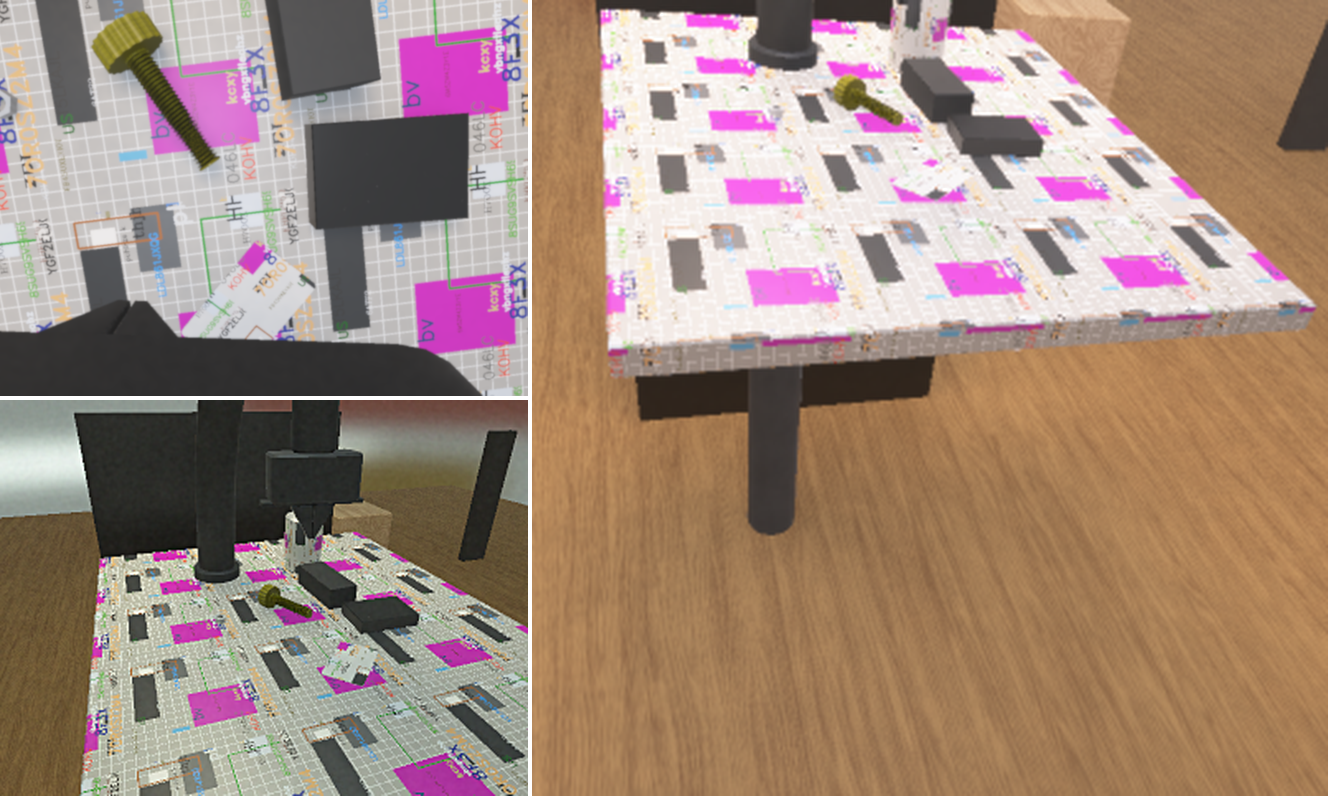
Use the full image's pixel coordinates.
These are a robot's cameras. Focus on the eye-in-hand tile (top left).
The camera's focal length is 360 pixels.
camera image wise should i go up or down to be aiming at the box @ (388, 171) Answer: up
Is the card @ (253, 298) left or right of the gripper, and by how much (millimeters)? Answer: right 43 millimeters
how far sideways is the box @ (388, 171) from the tool tip
I need it in millimeters. Answer: right 125 millimeters
Please say distance from gripper finger tip until the bolt @ (133, 52). I need it in millimeters. Answer: 157 millimeters
How far should the end effector advance along its axis to be level with the card @ (253, 298) (millimeters)? Answer: 151 millimeters
How far should the end effector advance along its axis to be level with the box @ (388, 171) (millimeters)? Answer: 130 millimeters
